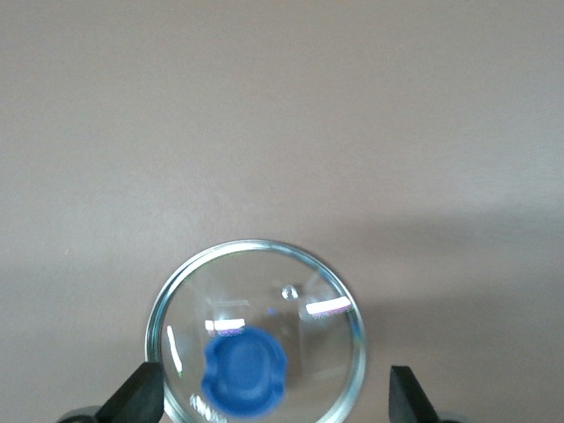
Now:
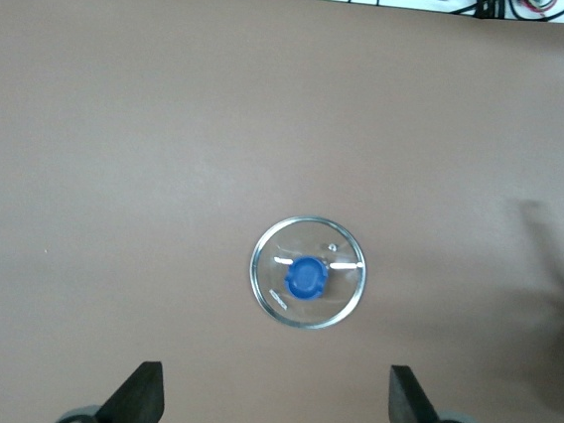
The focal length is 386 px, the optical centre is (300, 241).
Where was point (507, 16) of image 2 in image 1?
out of view
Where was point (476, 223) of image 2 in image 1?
[548, 189]
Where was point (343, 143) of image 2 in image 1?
[270, 93]
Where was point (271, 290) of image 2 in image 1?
[193, 397]
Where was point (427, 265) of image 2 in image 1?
[475, 285]
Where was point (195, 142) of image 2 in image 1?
out of view
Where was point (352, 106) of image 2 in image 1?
[273, 22]
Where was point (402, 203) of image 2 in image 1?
[404, 179]
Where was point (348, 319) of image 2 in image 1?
[350, 416]
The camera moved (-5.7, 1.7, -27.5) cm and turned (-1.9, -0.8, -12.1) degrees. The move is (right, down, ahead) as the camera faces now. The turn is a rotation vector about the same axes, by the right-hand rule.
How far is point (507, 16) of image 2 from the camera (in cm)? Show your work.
Match in image 1: out of view, so can't triangulate
Depth ≈ 55.3 cm
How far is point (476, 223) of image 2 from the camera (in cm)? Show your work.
Match in image 1: (548, 189)
Lens distortion: small
Without the rotation = (548, 189) rotated by (1.9, 0.8, 12.1) degrees = (563, 230)
Parallax in x = 563 − 476 = 87 px
Pixels from centre = 563 − 300 = 263 px
Depth = (focal length × move right − pixels from centre × move ahead) ÷ parallax = (386 × (-5.7) − 263 × (-27.5)) ÷ 87 = (-2200.2 − (-7232.5)) ÷ 87 = 5032.3 ÷ 87 = 57.8 cm
